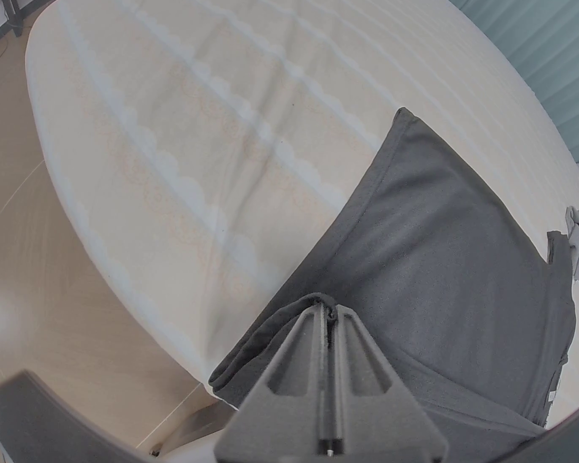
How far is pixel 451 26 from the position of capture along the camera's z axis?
0.36 metres

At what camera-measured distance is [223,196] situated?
0.15 meters

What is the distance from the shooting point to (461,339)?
0.540 ft

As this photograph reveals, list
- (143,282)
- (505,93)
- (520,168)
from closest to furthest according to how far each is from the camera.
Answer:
(143,282) → (520,168) → (505,93)

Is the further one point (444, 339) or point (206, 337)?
point (444, 339)

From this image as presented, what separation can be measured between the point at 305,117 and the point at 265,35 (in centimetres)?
12.3

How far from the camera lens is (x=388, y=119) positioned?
20.2 centimetres

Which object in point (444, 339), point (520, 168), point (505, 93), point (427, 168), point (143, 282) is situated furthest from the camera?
point (505, 93)

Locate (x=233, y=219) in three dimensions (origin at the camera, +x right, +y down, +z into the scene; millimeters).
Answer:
(-39, -8, 153)

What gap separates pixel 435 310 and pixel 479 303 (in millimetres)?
74

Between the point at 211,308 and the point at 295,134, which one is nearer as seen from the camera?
the point at 211,308

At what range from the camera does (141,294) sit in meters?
0.14

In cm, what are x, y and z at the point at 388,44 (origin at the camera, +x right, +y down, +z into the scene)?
(14.1, -28.2, 23.6)

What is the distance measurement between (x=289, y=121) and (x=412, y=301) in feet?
0.61

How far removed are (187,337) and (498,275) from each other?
31.7cm

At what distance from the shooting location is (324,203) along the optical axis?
169 millimetres

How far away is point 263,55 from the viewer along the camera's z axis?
182mm

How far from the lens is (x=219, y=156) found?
0.16 meters

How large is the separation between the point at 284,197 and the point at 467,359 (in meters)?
0.24

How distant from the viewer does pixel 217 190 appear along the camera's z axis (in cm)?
15.4

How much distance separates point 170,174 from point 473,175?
317mm

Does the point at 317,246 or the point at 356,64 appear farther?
the point at 356,64

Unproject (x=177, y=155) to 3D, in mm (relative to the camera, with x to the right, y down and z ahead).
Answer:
(-85, -53, 152)
